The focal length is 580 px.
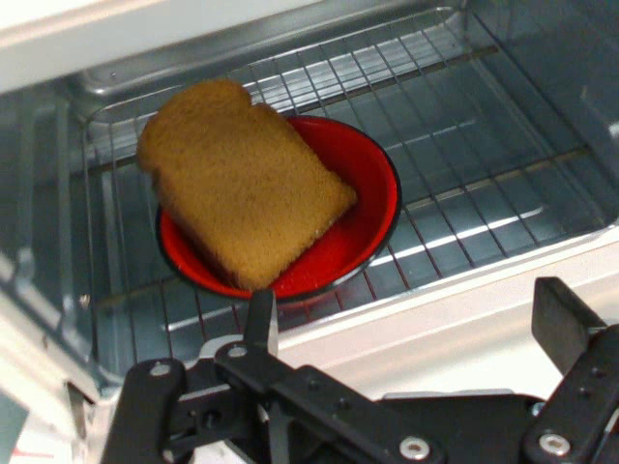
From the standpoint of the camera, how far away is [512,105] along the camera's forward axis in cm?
50.8

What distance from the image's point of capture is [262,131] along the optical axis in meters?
0.405

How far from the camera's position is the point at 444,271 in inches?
16.35

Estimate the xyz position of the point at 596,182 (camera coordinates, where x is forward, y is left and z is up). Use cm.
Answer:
(42.7, -20.7, 3.6)

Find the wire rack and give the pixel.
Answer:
(484, 156)

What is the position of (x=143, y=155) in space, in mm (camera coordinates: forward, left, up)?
(389, 110, 51)

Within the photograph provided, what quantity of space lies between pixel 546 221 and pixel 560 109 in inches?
3.80

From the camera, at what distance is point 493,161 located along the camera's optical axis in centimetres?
47.4

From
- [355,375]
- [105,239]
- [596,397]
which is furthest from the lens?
[105,239]

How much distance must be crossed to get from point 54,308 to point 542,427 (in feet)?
1.051

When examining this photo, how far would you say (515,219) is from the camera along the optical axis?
43.5 centimetres

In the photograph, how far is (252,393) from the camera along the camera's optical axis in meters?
0.124

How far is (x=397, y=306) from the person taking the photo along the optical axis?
1.283 ft

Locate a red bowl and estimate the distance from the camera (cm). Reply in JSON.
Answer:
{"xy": [358, 207], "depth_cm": 40.9}

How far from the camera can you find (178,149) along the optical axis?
0.386 metres

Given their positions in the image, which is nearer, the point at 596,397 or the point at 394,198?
the point at 596,397

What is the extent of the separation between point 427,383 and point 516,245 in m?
0.127

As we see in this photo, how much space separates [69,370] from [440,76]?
1.309ft
